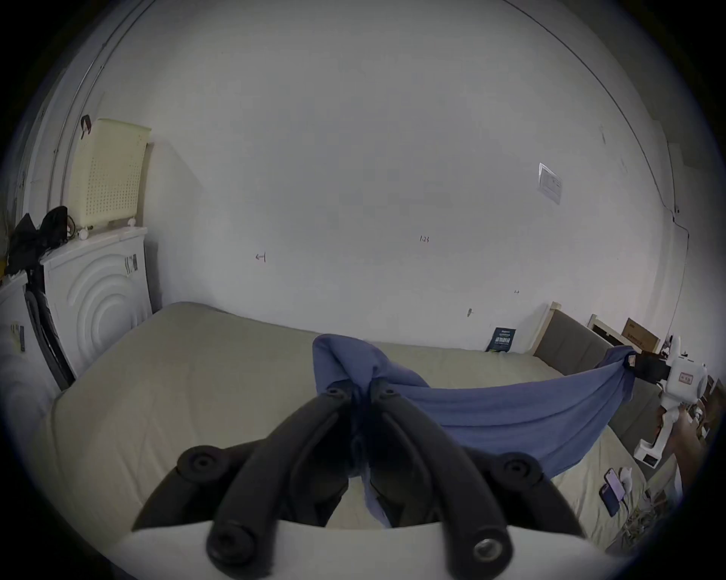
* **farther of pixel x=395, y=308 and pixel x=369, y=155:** pixel x=395, y=308
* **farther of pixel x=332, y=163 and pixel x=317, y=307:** pixel x=317, y=307
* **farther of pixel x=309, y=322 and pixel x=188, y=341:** pixel x=309, y=322
